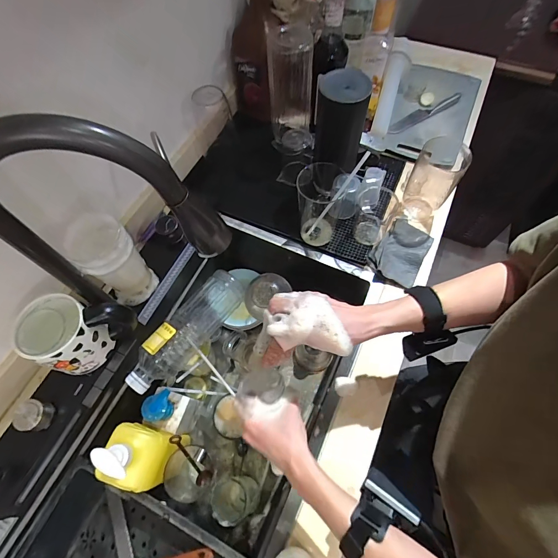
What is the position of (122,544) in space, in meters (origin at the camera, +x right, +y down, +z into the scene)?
(-0.256, 0.435, 0.540)

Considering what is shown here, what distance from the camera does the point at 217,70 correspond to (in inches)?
27.16

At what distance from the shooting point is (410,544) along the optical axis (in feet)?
1.083

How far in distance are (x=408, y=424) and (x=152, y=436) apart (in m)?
0.395

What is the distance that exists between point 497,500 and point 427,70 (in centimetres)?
89.3

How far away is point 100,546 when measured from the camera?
1.804 ft

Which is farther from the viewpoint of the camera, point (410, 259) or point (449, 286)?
point (410, 259)

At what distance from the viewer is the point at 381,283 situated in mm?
632

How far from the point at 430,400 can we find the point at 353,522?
216 mm

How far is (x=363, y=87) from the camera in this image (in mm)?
556

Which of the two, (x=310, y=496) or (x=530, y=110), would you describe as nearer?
(x=310, y=496)

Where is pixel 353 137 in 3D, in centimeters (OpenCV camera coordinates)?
(15.8, -29.8, 69.4)

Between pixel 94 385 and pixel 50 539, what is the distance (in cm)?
26.5

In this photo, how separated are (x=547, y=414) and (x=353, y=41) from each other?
29.40 inches

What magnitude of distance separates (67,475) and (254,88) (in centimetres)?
81.4

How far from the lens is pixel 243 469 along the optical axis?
655 millimetres

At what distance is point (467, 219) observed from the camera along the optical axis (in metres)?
1.310

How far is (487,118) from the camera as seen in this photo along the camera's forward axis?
924 millimetres

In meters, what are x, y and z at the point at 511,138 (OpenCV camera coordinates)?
(0.697, -0.420, 0.988)

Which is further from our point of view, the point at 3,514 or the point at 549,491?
the point at 3,514

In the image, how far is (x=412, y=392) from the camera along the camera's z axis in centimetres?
52.1

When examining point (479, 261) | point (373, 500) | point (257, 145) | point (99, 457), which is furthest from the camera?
point (479, 261)

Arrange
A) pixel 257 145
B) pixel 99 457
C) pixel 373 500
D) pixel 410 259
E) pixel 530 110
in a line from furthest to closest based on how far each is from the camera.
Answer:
1. pixel 530 110
2. pixel 257 145
3. pixel 410 259
4. pixel 99 457
5. pixel 373 500
